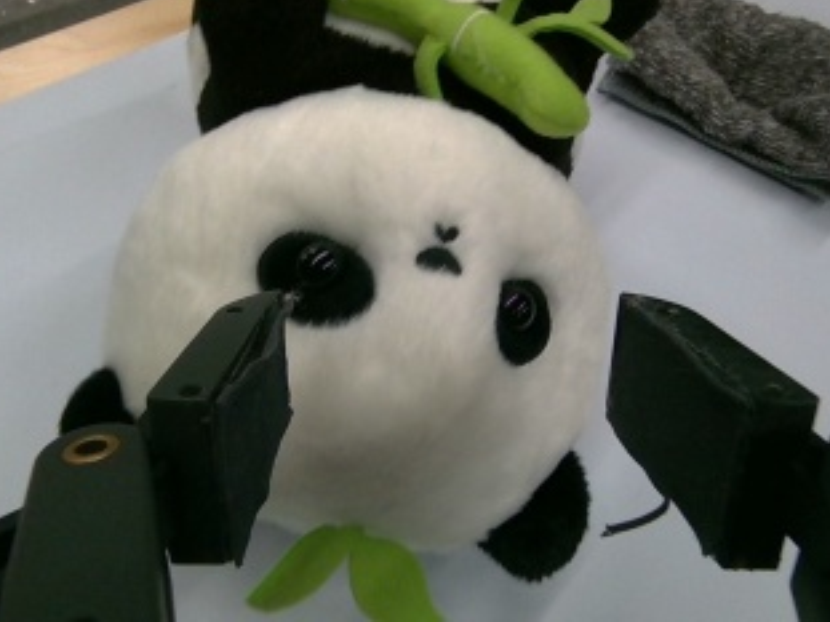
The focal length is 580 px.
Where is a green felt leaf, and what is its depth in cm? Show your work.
Position in the image: (385, 572)
Edge pixels: (350, 579), (425, 579)
Size in pixels = 425 − 350 = 75 px
Real size ≈ 2.4 cm
Distance = focal length × real size / size in pixels = 580 × 2.4 / 75 = 18.6 cm
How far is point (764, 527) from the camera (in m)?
0.071
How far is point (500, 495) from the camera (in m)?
0.165
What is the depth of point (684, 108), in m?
0.306
